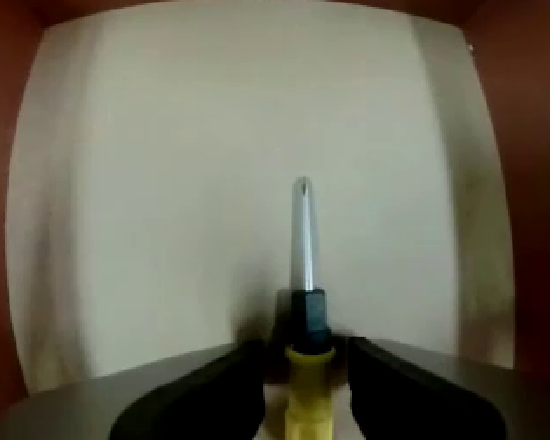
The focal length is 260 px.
* **the screwdriver at [305, 426] z-depth:** 9.1 centimetres
* **point-to-point distance the open wooden drawer at [154, 162]–the screwdriver at [305, 426]:** 12.7 centimetres
* **the spot at pixel [429, 0] camera range:** 11.1 centimetres
* **Euclidean the spot at pixel [429, 0]–the spot at pixel [277, 251]:** 16.8 centimetres
